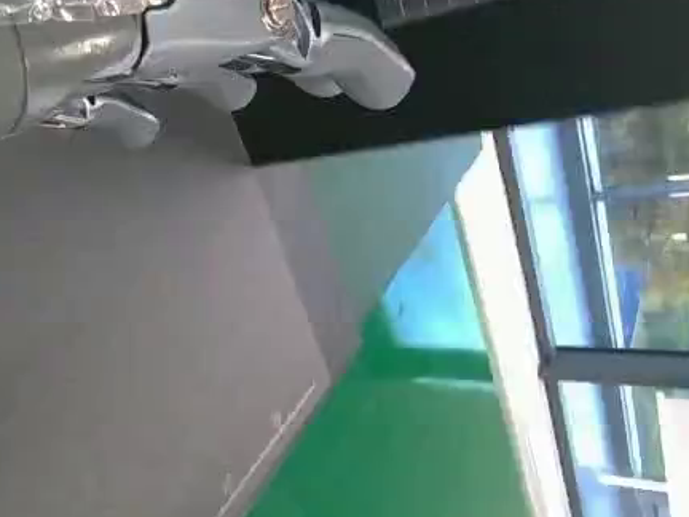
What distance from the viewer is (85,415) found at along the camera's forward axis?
0.259 meters

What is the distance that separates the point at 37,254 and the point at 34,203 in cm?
1.9

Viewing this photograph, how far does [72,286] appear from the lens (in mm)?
257

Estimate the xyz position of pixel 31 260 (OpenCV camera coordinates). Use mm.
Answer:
(-116, 1, 240)

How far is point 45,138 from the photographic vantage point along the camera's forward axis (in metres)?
0.248

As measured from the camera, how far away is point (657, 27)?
0.815 ft

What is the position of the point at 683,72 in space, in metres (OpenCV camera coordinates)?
(0.114, -0.064, 0.254)

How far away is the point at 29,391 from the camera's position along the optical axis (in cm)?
23.7

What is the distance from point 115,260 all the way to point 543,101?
182 millimetres

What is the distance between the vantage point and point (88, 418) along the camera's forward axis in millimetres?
260

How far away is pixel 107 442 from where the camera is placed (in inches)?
10.59

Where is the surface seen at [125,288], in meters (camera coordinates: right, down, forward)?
(-0.094, 0.013, 0.281)

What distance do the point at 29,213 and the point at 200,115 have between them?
11.3cm

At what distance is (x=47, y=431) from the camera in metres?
0.243

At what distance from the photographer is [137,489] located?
0.283m
